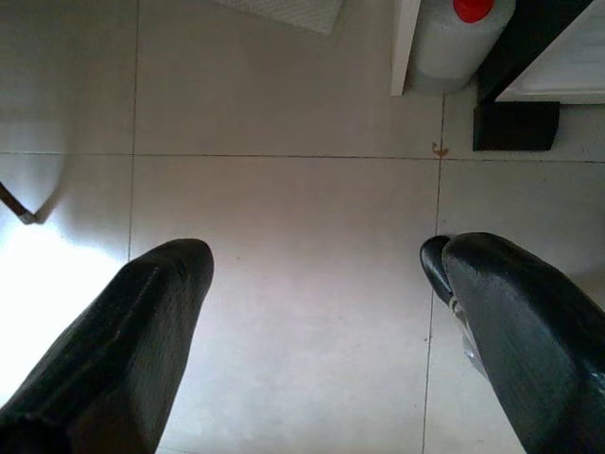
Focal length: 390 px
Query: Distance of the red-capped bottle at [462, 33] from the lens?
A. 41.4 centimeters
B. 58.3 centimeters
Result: A. 41.4 centimeters
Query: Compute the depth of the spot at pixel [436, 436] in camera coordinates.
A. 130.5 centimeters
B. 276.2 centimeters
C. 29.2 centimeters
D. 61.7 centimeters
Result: D. 61.7 centimeters
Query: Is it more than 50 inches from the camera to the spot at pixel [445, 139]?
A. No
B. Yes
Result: A. No
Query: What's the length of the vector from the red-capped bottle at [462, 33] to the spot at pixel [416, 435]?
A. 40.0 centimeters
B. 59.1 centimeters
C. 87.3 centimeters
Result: B. 59.1 centimeters
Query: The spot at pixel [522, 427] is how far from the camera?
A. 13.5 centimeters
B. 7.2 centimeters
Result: B. 7.2 centimeters
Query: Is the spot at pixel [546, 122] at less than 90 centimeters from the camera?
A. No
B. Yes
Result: B. Yes
